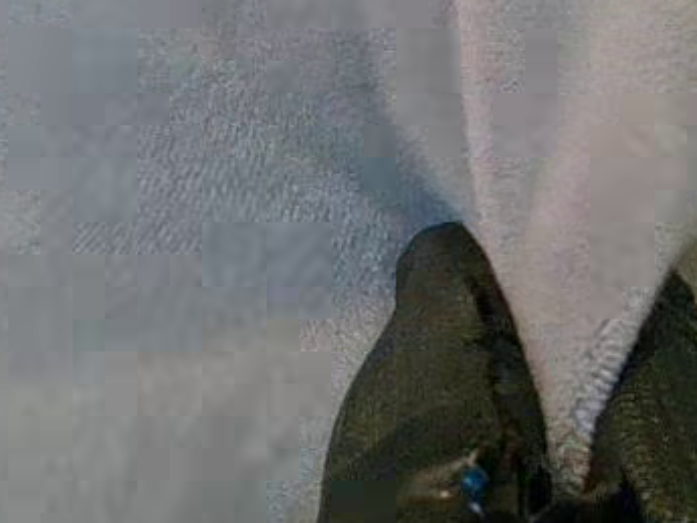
### So is the spot at pixel [283, 160] further from the camera than 6.9 cm, would you say?
Yes.

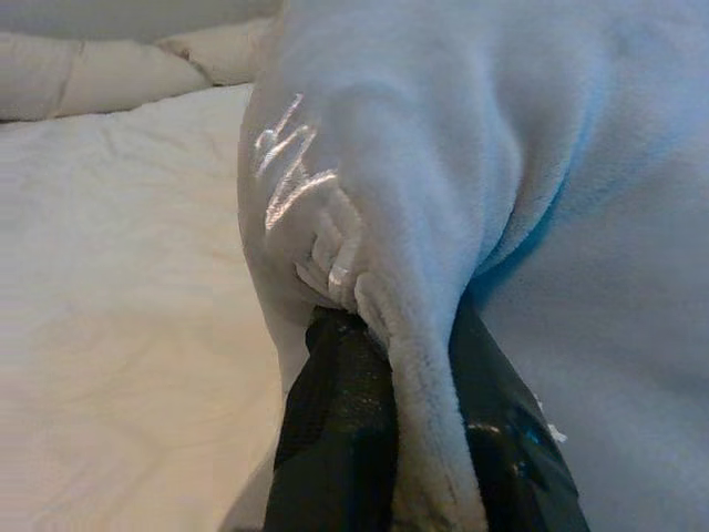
### So is the spot at pixel [578, 21] further from the camera than 21 cm, would you say?
No.

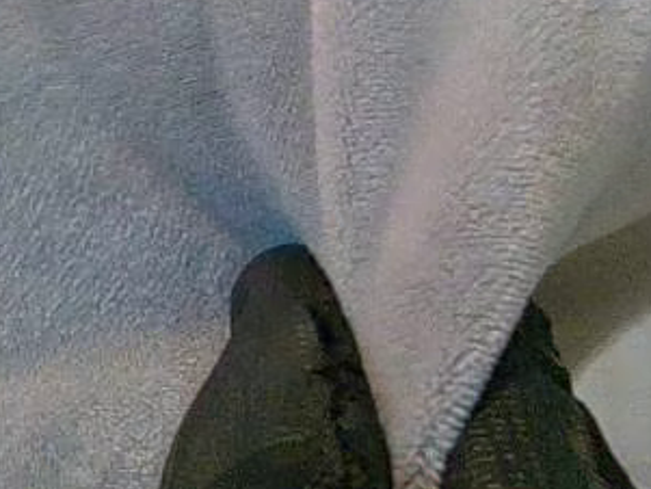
### So is the spot at pixel [55, 316] further from the camera than 6.3 cm, would you say?
Yes.

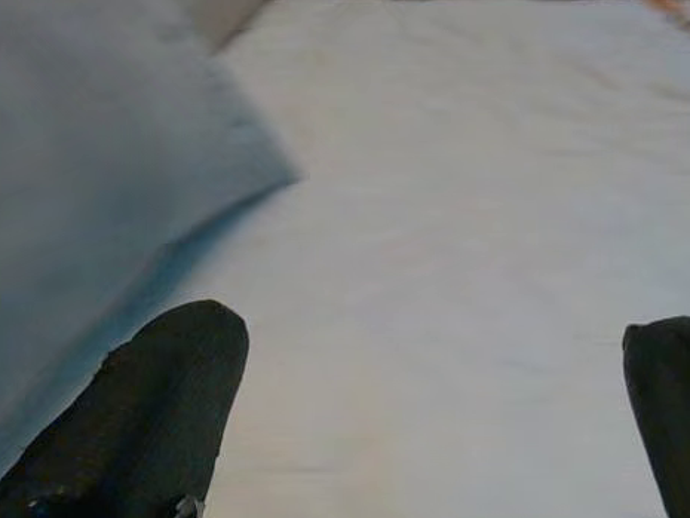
### So is the spot at pixel [82, 164] further from the camera than 20 cm, would you say?
Yes.

